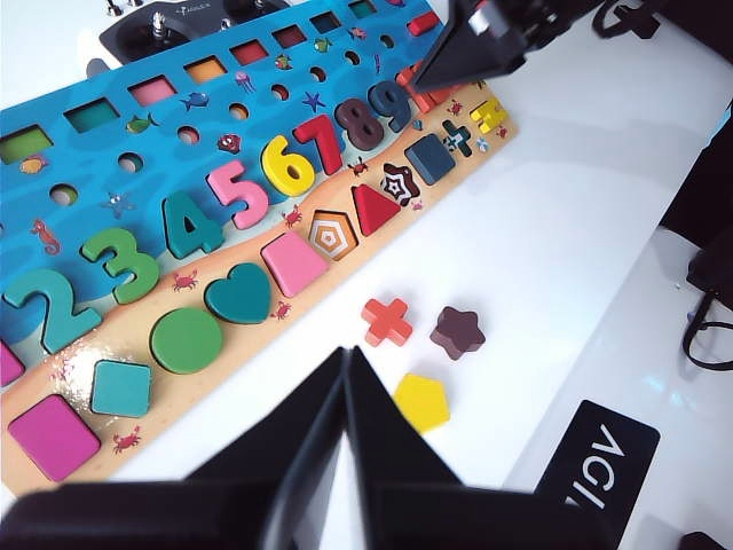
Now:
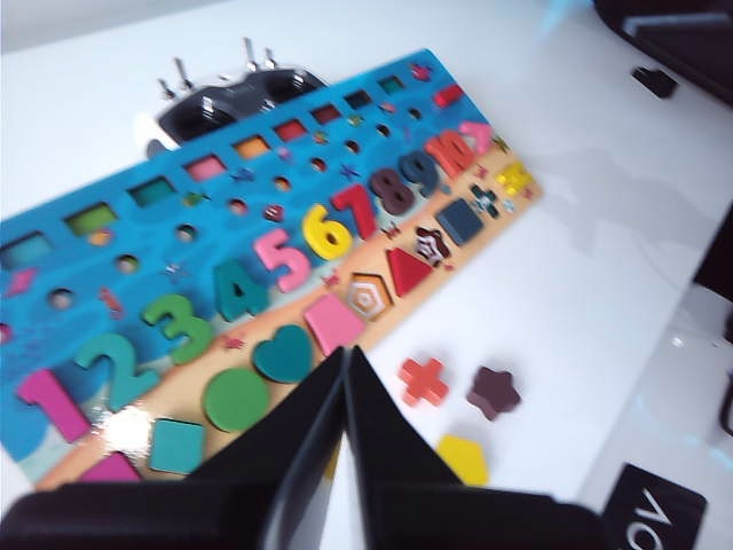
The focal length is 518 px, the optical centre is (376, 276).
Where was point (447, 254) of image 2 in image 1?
[416, 193]
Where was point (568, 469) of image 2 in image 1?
[531, 410]
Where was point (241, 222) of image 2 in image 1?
[192, 152]
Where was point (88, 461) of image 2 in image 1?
[24, 404]
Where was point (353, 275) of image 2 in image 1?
[316, 212]
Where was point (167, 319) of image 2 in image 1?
[110, 254]
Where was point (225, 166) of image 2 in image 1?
[175, 90]
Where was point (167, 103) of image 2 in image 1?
[113, 20]
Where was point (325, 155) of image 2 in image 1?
[288, 81]
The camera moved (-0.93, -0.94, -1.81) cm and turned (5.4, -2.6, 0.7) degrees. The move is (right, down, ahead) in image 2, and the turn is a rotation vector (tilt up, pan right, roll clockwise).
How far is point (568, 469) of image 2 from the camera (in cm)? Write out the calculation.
In image 1: (531, 410)
Lens distortion: small
Corrected for the turn = (531, 410) rotated by (-5.4, 2.6, -0.7) degrees = (564, 464)
Shift in y = 464 - 469 = -5 px, too small to triangulate
Depth ≈ 38.5 cm
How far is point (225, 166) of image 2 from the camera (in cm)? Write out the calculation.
In image 1: (175, 90)
Lens distortion: small
Corrected for the turn = (175, 90) rotated by (-5.4, 2.6, -0.7) degrees = (205, 148)
Shift in x = 205 - 225 = -20 px
Pixels from centre = 205 - 376 = -171 px
Depth = (focal length * move right - pixels from centre * move ahead) / shift = (518 * (-0.93) - (-171) * (-1.81)) / (-20) = (-481.74 - 309.51) / (-20) = -791.25 / (-20) = 39.6 cm
